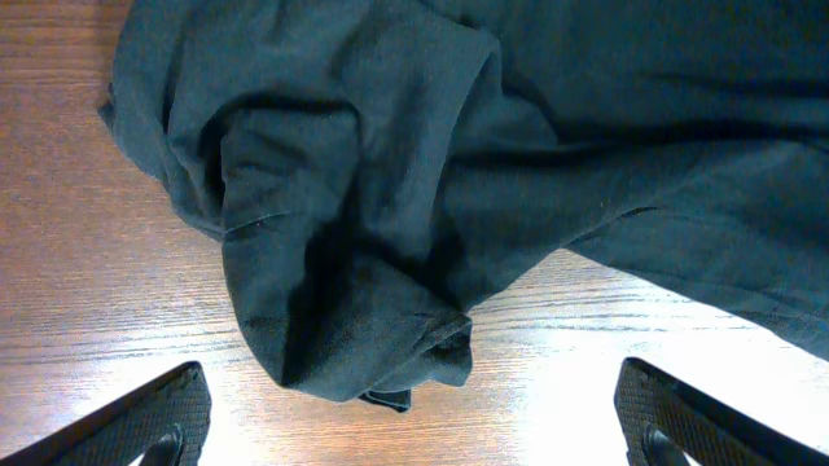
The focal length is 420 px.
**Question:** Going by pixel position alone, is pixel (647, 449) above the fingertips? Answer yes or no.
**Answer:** No

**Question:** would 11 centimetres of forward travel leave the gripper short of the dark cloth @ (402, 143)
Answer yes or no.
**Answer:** Yes

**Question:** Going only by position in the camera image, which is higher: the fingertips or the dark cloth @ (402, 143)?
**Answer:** The dark cloth @ (402, 143)

